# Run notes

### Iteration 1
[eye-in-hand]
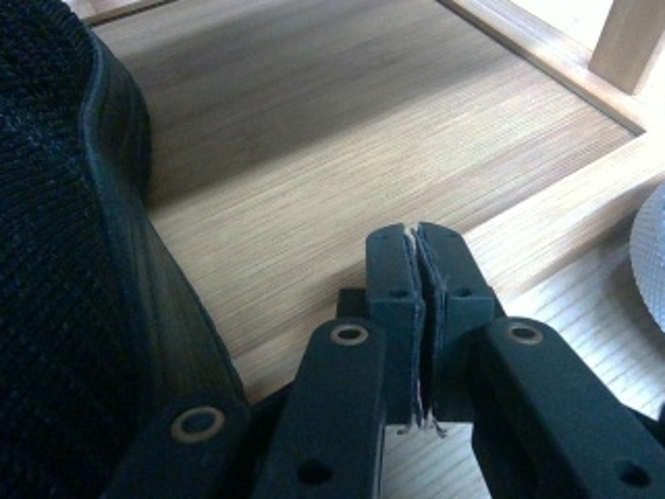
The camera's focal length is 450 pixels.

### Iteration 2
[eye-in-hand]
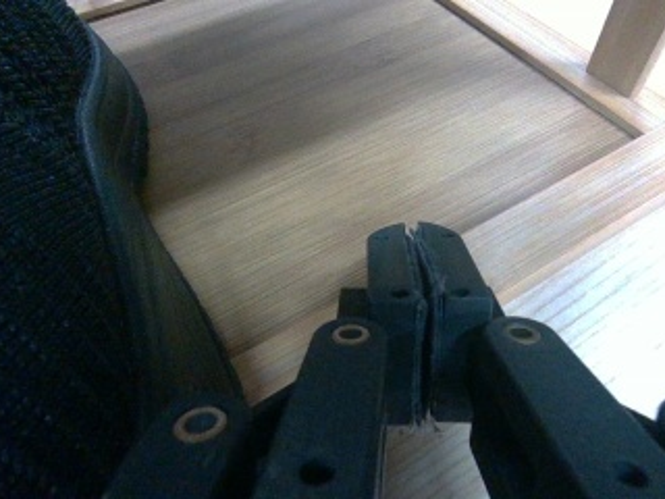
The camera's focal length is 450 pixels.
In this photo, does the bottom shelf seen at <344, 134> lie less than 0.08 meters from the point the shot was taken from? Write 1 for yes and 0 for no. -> 0
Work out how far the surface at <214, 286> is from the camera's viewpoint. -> About 0.127 meters.
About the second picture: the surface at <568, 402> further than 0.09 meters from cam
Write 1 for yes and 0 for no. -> 0
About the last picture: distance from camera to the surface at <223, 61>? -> About 0.188 meters.
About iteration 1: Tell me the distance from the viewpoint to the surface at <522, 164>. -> About 0.140 meters.
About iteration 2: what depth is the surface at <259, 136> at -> About 0.161 meters.
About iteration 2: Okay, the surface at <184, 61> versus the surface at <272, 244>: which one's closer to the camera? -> The surface at <272, 244>.
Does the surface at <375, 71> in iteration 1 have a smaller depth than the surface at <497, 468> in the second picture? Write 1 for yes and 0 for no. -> 0
